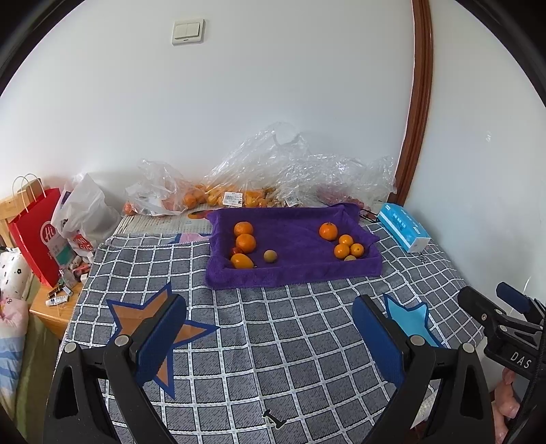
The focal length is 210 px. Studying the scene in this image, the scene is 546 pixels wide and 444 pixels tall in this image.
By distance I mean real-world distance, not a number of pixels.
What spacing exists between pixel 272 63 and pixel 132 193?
508mm

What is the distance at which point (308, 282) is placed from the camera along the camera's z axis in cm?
37.3

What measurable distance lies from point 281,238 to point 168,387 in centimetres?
36.9

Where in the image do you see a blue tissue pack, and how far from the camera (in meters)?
(403,232), 0.479 meters

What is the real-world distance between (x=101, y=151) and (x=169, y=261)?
485 mm

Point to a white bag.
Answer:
[82, 219]

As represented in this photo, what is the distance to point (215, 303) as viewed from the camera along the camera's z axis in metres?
0.320

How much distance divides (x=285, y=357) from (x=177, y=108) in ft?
2.099

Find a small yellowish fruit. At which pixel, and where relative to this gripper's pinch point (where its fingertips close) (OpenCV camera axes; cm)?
(270,255), offset (0.2, -0.1, 26.9)

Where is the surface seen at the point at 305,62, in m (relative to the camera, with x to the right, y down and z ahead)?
(0.107, -0.515, 0.450)

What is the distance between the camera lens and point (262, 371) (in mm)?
233

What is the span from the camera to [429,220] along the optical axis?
611 millimetres

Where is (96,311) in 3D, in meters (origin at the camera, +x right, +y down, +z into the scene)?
(-0.294, 0.126, 0.250)

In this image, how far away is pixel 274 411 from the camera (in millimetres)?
190

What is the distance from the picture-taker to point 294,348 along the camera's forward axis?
26.5cm

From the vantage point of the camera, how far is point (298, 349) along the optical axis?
263 millimetres

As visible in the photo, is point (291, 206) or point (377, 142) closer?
point (291, 206)

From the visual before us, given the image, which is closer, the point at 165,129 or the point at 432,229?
the point at 165,129

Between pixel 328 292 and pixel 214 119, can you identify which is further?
pixel 214 119

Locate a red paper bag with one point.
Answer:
(38, 236)

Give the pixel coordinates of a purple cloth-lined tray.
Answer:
[290, 273]

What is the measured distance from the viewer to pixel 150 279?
1.110ft
